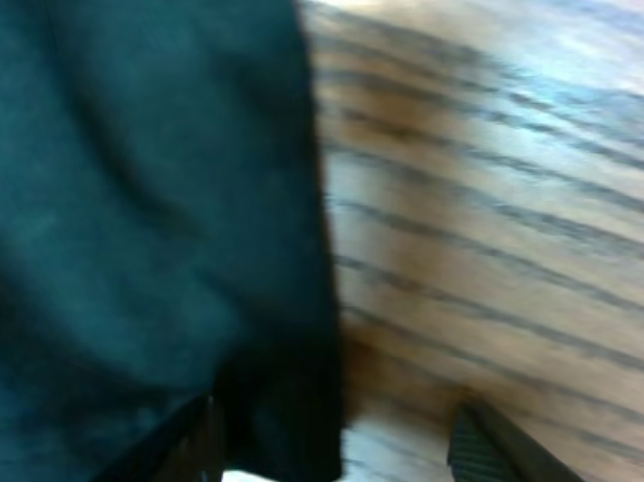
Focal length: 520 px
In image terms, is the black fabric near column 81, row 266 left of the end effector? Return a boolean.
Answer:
true
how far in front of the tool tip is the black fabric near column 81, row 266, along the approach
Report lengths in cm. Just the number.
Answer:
1.1
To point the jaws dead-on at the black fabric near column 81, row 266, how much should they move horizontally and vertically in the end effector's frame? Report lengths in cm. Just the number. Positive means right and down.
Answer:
[-4.7, -2.7]
